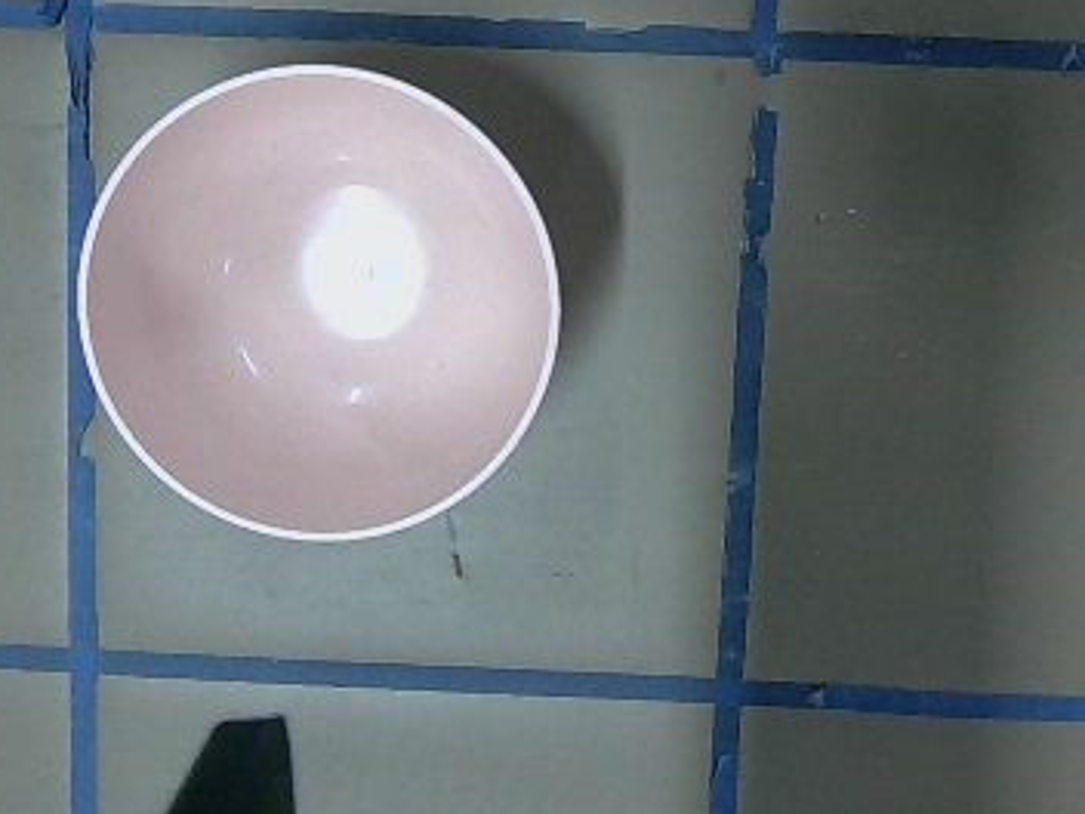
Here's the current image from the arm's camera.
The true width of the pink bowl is 6.0 inches.
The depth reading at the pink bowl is 19.9 inches.
